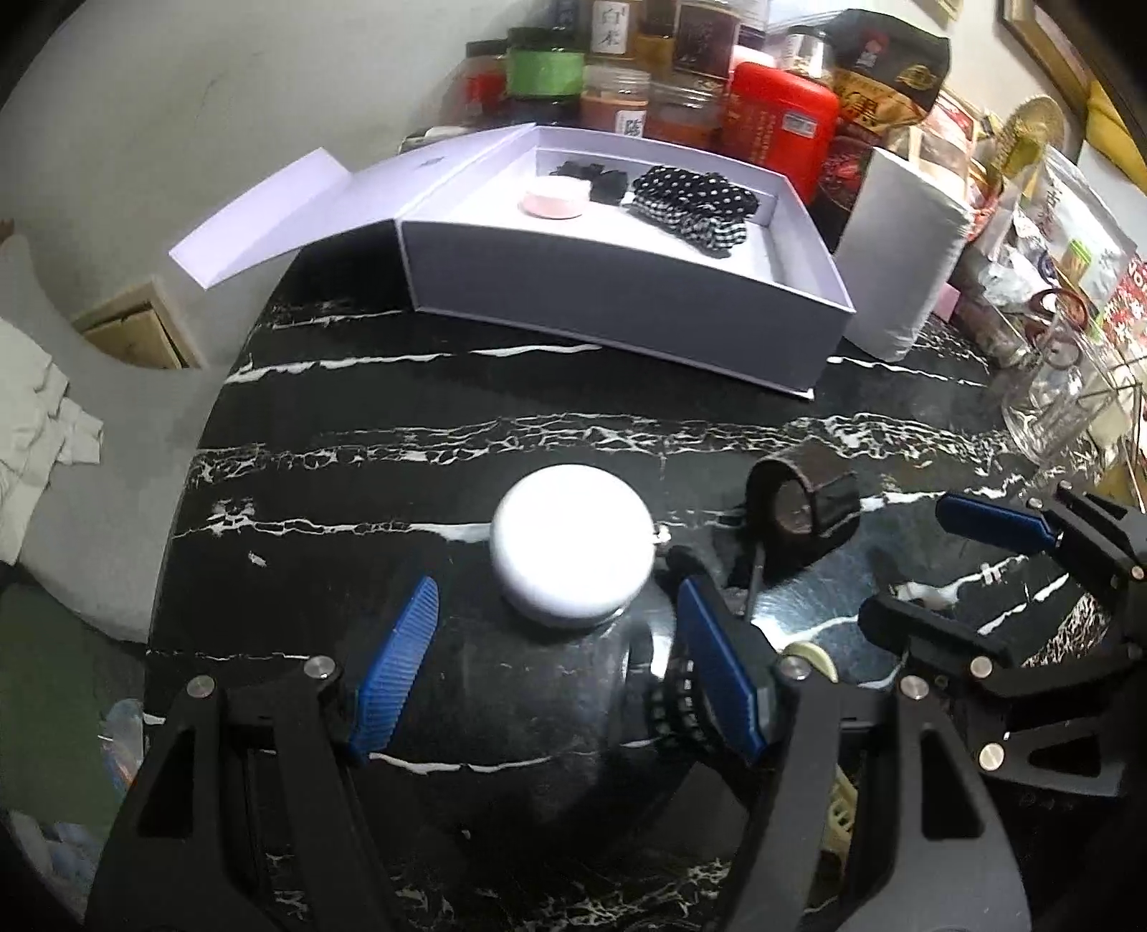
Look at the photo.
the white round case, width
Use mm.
51
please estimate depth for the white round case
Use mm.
128
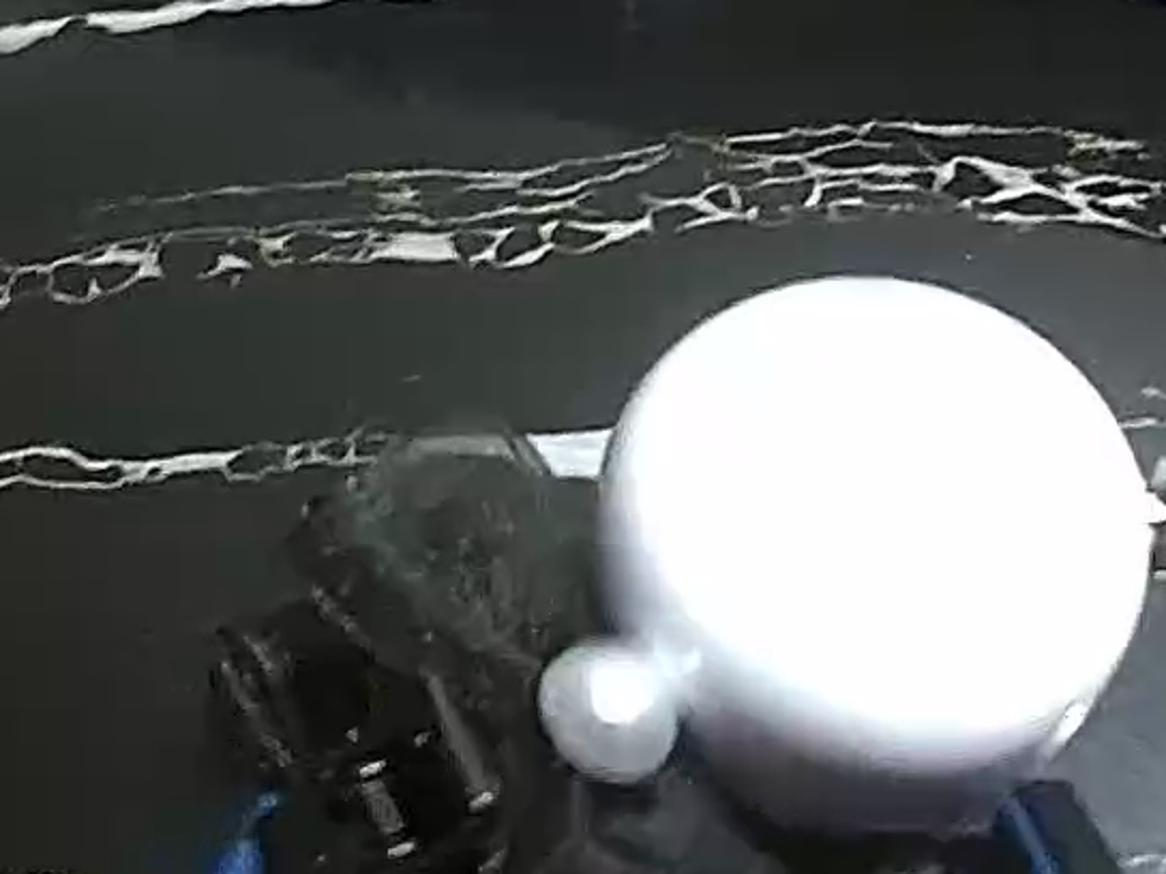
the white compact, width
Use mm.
49
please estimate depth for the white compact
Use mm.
112
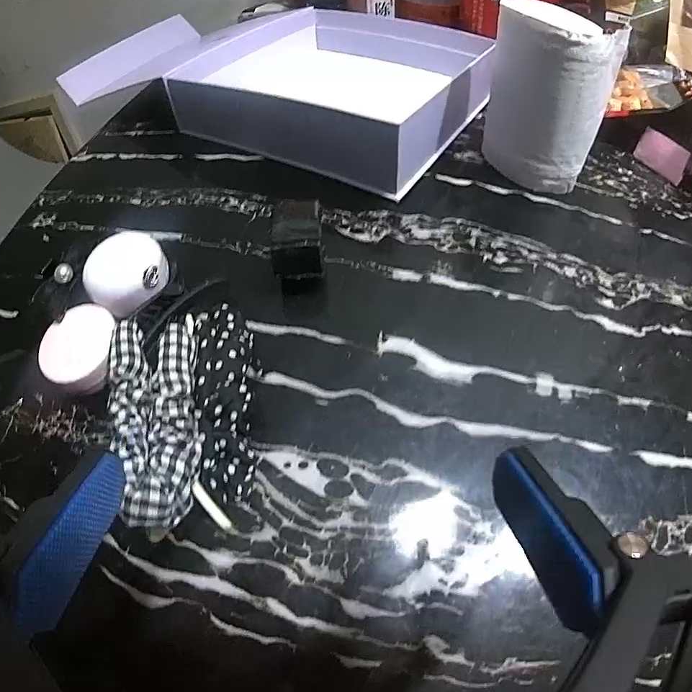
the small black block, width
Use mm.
27
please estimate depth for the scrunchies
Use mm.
177
